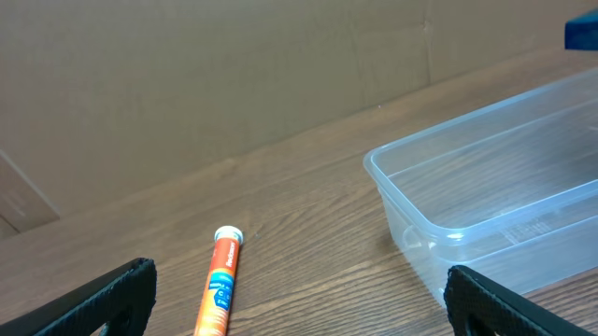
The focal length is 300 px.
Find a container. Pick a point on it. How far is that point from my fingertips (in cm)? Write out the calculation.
Where the fingertips would meet: pixel (297, 276), depth ≈ 9.5 cm
Container: pixel (487, 182), depth ≈ 34.8 cm
Ahead = object depth - fingertip depth = 34.8 - 9.5 = 25.3 cm
Right of the fingertips ≈ 21.7 cm
Down from the fingertips ≈ -1.9 cm
Distance = √(ahead² + right² + down²) = √(25.3² + 21.7² + (-1.9)²) = 33.4 cm
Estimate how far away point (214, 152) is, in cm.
61.3
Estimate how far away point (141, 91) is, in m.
0.534
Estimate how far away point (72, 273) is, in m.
0.439
